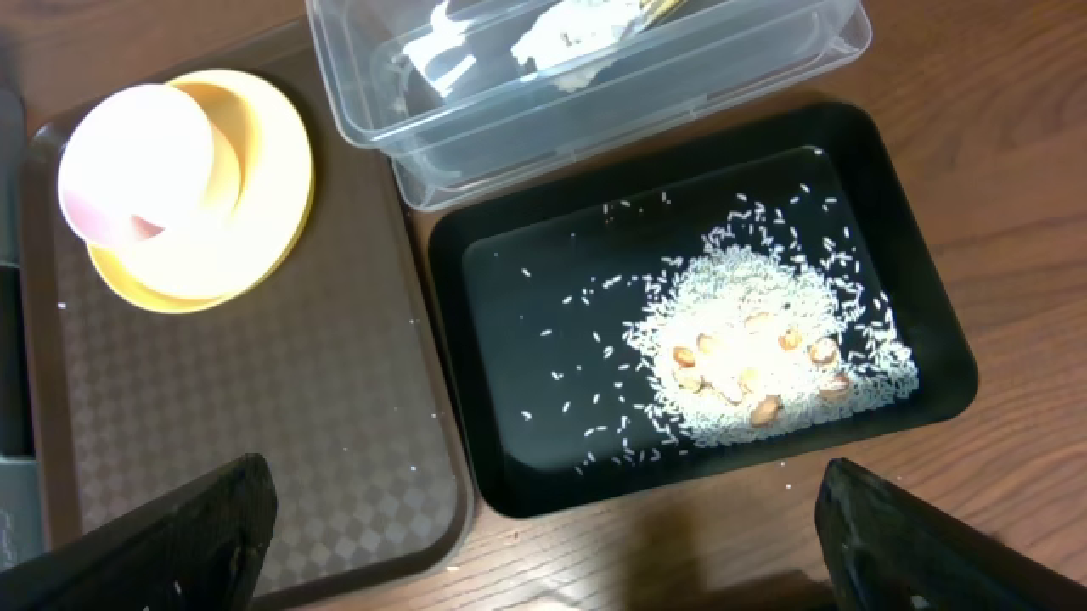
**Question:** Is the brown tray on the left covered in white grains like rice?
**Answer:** No, just a few stray bits.

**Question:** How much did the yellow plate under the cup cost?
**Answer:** I can't tell from the photo what the yellow plate cost.

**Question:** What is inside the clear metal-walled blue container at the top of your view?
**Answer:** The container at the top isn't blue or metal; it's clear plastic, with something white inside.

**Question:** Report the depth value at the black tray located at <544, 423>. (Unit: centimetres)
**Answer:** 34.4 cm

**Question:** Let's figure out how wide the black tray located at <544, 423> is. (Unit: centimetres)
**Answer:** 19.6 cm

